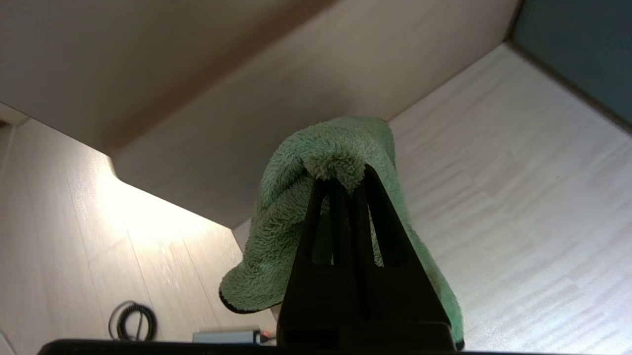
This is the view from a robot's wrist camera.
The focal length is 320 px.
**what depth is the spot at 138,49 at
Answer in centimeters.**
15.0 centimeters

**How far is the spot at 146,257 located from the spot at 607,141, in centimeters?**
127.0 centimeters

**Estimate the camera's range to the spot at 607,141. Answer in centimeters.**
24.9 centimeters

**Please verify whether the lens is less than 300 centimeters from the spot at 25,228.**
yes

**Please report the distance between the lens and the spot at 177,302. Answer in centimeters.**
105.9 centimeters

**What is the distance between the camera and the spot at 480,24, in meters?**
0.260 meters

